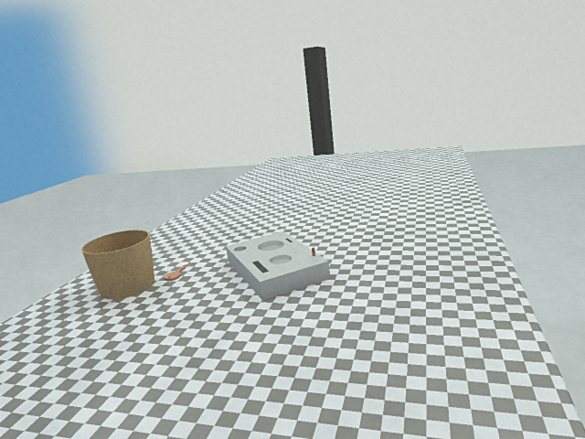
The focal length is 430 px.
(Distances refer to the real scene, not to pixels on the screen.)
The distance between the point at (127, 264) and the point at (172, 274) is 79 millimetres.
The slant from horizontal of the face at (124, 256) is 86 deg.
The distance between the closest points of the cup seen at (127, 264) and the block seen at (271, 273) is 108 millimetres.
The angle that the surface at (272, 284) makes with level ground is 90 deg.
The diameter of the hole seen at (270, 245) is 40 millimetres.
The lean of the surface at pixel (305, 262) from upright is 88 deg.
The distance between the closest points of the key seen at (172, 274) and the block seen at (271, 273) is 65 millimetres.
